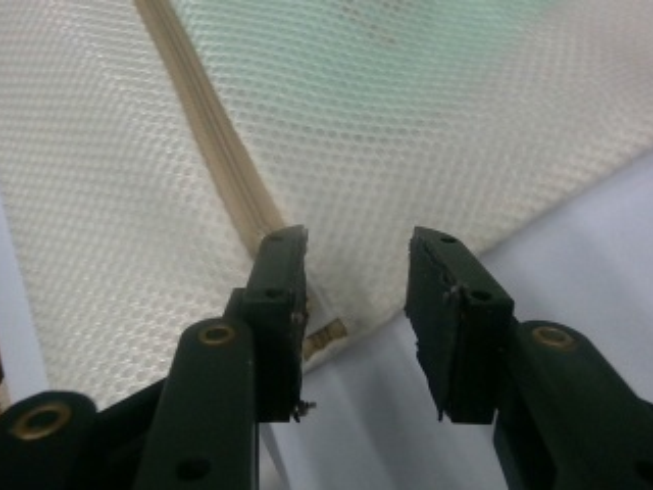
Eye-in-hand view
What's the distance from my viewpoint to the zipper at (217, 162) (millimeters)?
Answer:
158
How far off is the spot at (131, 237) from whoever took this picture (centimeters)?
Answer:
15.1
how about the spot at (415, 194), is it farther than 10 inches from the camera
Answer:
No
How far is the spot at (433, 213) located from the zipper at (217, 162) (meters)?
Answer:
0.078
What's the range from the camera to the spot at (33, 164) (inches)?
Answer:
6.5
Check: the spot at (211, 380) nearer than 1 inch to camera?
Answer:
No
